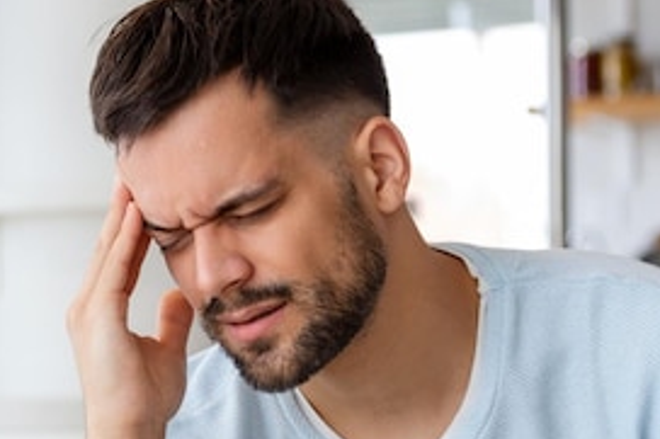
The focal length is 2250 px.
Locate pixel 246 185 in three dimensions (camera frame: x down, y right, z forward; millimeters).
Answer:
(-26, -65, 1732)

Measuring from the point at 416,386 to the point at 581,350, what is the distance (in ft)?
0.44

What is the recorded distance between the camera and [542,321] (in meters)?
1.82

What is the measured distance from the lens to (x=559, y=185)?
483cm

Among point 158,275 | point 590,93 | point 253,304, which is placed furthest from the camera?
point 590,93

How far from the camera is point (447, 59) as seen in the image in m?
7.41

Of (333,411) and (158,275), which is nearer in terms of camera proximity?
(333,411)

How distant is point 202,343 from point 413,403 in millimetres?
2475

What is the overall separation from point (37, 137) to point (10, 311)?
0.32m

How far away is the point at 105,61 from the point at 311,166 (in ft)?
0.62

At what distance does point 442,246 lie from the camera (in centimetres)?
193

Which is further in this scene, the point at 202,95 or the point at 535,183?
the point at 535,183

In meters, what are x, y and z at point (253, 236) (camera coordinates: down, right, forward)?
(0.01, -0.06, 1.74)

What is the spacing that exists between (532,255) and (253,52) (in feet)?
0.99

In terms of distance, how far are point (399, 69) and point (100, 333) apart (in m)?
5.65

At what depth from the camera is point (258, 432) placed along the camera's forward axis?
6.14 ft

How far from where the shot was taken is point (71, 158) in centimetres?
401

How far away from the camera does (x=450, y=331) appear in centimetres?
184

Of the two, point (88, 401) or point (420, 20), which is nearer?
point (88, 401)

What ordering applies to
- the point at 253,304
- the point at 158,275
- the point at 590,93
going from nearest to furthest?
the point at 253,304, the point at 158,275, the point at 590,93

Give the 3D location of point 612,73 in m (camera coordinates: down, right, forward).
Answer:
(-0.43, 0.84, 6.76)

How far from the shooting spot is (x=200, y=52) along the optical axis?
1772 millimetres

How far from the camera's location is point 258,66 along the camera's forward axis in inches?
70.0
